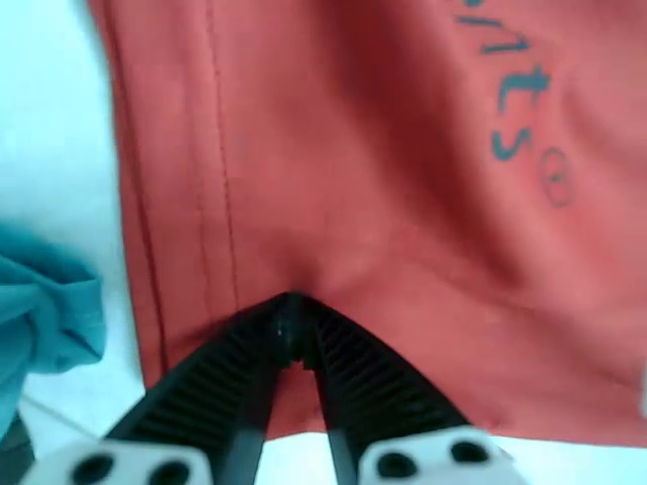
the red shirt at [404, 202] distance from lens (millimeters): 120
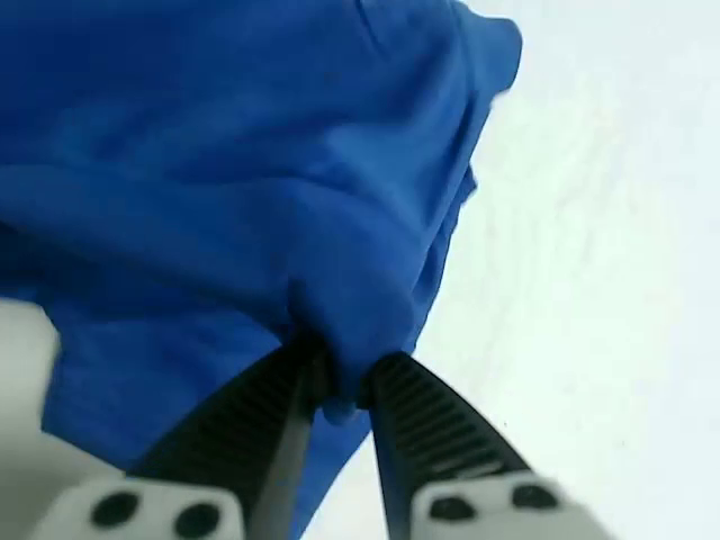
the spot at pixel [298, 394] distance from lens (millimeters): 107
